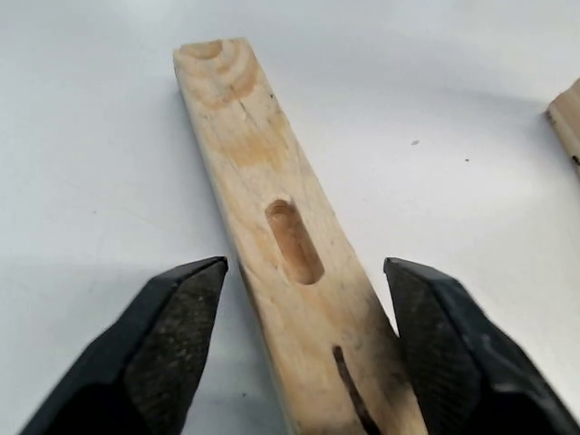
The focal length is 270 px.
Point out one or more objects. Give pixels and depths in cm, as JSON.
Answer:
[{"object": "loose leg", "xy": [246, 154], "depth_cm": 11.2}]

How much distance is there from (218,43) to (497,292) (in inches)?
6.81

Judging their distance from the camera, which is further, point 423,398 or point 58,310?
point 58,310

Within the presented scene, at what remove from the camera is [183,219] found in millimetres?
116

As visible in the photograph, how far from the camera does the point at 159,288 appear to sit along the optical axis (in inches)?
2.62

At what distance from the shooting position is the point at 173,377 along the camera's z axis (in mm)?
65

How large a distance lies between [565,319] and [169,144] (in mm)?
189

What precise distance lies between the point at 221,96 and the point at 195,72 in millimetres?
20

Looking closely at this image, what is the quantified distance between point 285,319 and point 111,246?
0.08m

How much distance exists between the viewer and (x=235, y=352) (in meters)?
0.10

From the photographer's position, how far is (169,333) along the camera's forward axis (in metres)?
0.06

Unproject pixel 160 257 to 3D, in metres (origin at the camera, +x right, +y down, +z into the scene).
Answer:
(-0.055, 0.008, 0.109)

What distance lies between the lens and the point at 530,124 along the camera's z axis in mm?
158

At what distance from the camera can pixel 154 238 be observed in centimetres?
11.2

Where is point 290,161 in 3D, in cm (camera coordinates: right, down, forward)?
(-0.3, -3.2, 11.2)

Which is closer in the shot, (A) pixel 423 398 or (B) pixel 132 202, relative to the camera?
(A) pixel 423 398

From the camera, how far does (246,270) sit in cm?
9.3

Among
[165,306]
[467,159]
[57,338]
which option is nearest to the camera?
[165,306]
